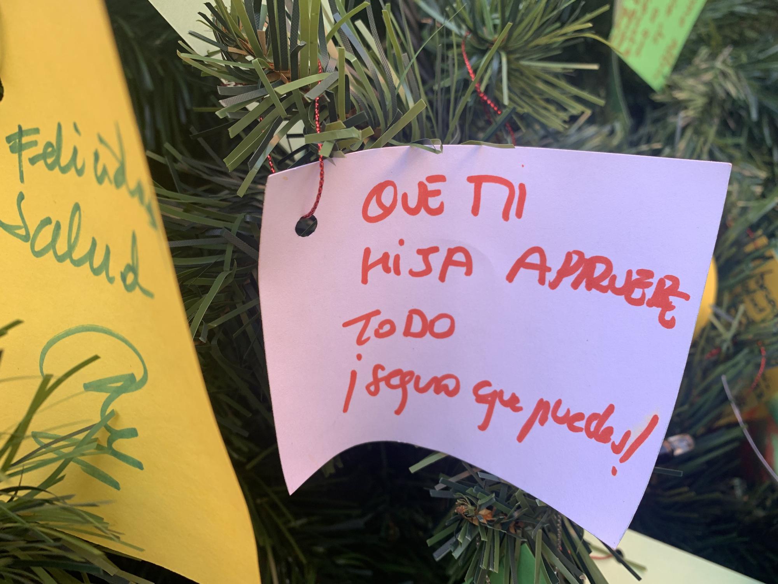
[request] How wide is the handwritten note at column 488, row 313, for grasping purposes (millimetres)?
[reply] About 97 mm.
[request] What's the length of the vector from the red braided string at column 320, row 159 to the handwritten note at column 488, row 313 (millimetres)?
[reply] Close to 52 mm.
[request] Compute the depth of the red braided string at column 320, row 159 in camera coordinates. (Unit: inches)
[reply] Its depth is about 5.4 in.
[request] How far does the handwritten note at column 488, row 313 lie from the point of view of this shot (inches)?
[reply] I'd estimate 6.0 in.
